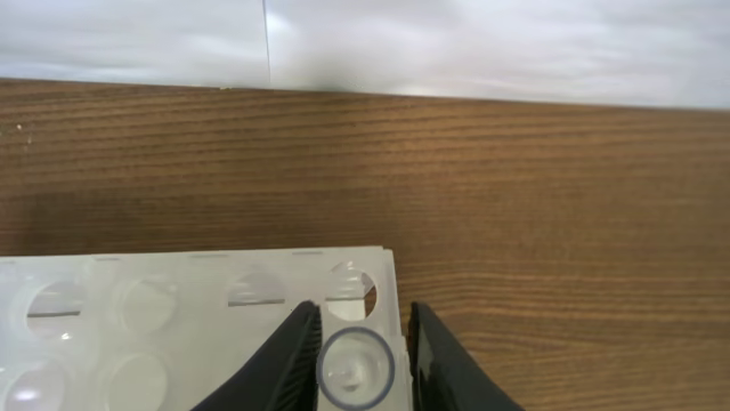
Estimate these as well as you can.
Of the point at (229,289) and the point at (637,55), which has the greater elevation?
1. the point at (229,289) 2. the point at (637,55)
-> 1
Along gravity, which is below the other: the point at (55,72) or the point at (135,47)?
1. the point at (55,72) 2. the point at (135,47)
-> 1
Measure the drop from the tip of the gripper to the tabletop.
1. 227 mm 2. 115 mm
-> 2
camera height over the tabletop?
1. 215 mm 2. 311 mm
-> 1
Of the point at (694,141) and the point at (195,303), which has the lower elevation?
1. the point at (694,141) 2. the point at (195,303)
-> 1
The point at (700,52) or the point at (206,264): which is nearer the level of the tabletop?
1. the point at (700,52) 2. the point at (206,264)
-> 1
